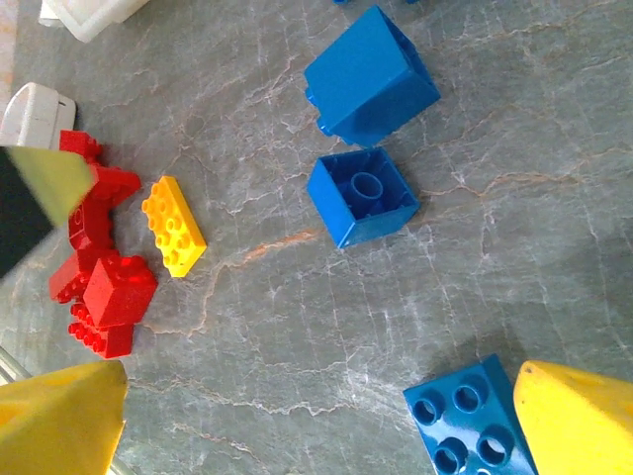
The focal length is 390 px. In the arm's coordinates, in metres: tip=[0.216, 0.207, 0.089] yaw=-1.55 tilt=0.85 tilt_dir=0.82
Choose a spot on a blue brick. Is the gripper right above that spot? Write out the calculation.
Blue brick: pixel (469, 416)
Going straight down, the gripper lands at: (442, 338)
Error right in the image ≈ 0.016 m
Error up in the image ≈ -0.021 m
Image right, in the arm's axes = (cos(yaw), sin(yaw)) = (cos(-1.55), sin(-1.55)) = (0.021, -1.000)
Image up, in the arm's axes = (-sin(yaw), cos(yaw)) = (1.000, 0.021)
Move = error right · image right + error up · image up = 0.016 · (0.021, -1.000) + (-0.021) · (1.000, 0.021) = (-0.021, -0.016) m
Goal = tip + move = (0.216, 0.207) + (-0.021, -0.016) = (0.195, 0.191) m
Distance to move = √((-0.021)² + (-0.016)²) = 0.026 m
Lined up (within 0.02 m)? 0.026 ≥ 0.02, so no
